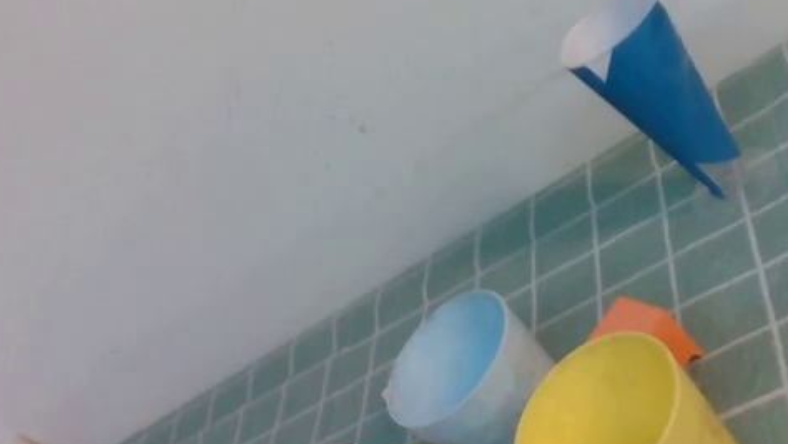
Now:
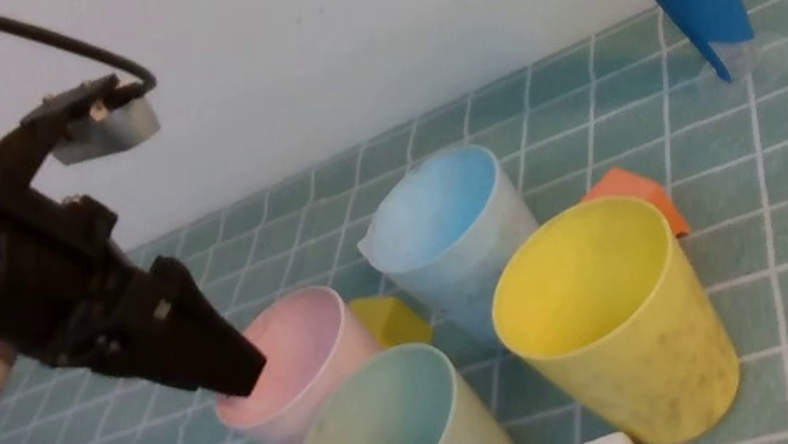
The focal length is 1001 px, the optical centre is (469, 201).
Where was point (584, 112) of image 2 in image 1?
[588, 238]
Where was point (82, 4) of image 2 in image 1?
[98, 188]
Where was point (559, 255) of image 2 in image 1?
[573, 396]
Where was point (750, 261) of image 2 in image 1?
[765, 380]
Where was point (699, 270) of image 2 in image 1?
[713, 396]
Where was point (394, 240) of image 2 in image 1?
[414, 392]
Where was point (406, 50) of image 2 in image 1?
[411, 195]
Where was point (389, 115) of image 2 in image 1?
[402, 258]
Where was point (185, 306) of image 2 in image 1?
moved
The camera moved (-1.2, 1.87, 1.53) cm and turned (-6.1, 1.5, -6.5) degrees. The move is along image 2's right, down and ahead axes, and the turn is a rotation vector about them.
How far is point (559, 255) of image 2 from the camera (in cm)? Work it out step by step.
In image 1: (573, 396)
Lens distortion: small
Corrected for the turn = (573, 396) rotated by (6.1, -1.5, 6.5) degrees = (529, 296)
Disparity in y = 296 - 255 = 41 px
Pixels from centre = 296 - 201 = 95 px
Depth = (focal length * move down - pixels from centre * move ahead) / disparity = (1001 * 1.87 - 95 * 1.53) / 41 = (1871.87 - 145.35) / 41 = 1726.52 / 41 = 42.1 cm
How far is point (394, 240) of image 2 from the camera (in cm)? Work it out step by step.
In image 1: (414, 392)
Lens distortion: small
Corrected for the turn = (414, 392) rotated by (6.1, -1.5, 6.5) degrees = (374, 275)
Disparity in y = 275 - 240 = 35 px
Pixels from centre = 275 - 201 = 74 px
Depth = (focal length * move down - pixels from centre * move ahead) / disparity = (1001 * 1.87 - 74 * 1.53) / 35 = (1871.87 - 113.22) / 35 = 1758.65 / 35 = 50.2 cm
